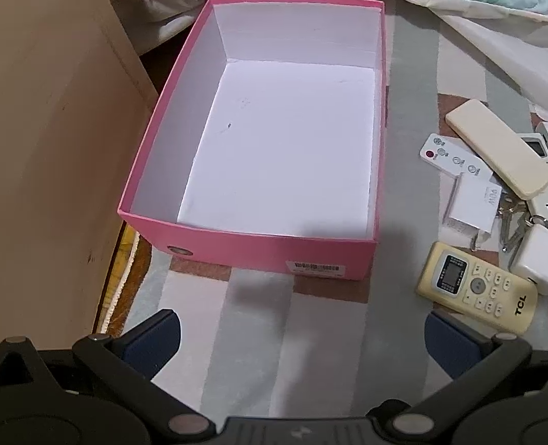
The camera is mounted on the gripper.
Distance of the pink box at (x=263, y=134) relative to the surface at (x=115, y=63) in centimeters? No need to be exact. Leave out the unit. Answer: 18
For this image, determine the depth of the surface at (x=525, y=57). Answer in centimeters. No need to be exact. Leave out the unit. Answer: 37
Out of the surface at (x=206, y=359) and the pink box at (x=263, y=134), which is closer in? Answer: surface at (x=206, y=359)
What's the range from the camera to the surface at (x=268, y=385) in centimeters? No need to be exact. Leave out the unit. Answer: 32
Depth reading at the surface at (x=226, y=100) in centimeters? No need to be exact. Leave out the unit. Answer: 45
please estimate depth for the surface at (x=358, y=231)
Answer in centimeters. No need to be exact. Leave out the unit. Answer: 37
What distance is the surface at (x=115, y=63) from the camera at in centimeters? No need to be exact. Leave out the unit. Answer: 35
